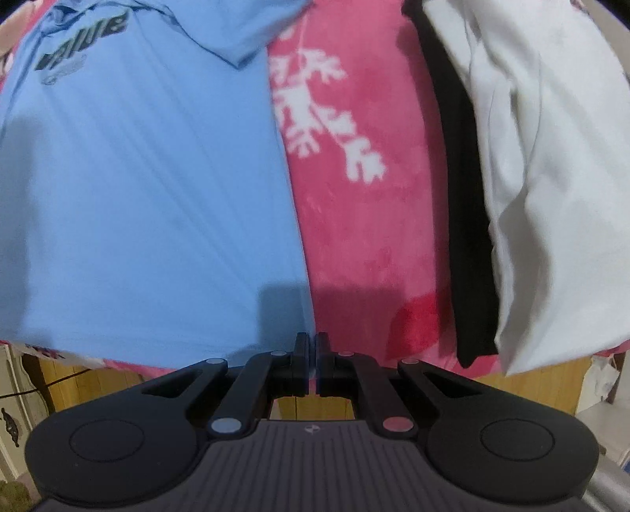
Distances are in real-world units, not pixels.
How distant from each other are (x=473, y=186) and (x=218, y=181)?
16.3 cm

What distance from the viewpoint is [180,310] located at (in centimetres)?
17.7

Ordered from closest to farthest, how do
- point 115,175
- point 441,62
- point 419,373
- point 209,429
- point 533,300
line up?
point 209,429, point 419,373, point 533,300, point 441,62, point 115,175

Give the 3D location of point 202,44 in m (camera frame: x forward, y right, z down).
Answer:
(0.185, -0.094, -0.192)

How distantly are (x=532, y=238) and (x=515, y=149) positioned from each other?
43 mm

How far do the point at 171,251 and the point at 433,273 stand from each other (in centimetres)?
17.8

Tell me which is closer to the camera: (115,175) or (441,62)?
(441,62)

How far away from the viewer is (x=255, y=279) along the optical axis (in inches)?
7.55

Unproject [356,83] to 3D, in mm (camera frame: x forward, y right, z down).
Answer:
(194, 33, -143)

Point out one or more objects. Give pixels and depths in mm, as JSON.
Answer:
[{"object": "white garment", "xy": [551, 177], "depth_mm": 96}, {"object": "black garment", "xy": [465, 236], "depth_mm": 156}, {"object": "pink blanket", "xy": [354, 236], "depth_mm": 198}]

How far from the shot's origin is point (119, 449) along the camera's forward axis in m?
0.044

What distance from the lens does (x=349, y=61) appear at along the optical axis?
0.193 metres

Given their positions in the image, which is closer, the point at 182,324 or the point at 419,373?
the point at 419,373

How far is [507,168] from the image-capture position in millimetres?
111

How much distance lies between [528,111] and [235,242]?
7.27 inches

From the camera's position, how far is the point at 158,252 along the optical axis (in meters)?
0.178

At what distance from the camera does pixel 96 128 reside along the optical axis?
0.181 meters

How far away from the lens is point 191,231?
179 mm
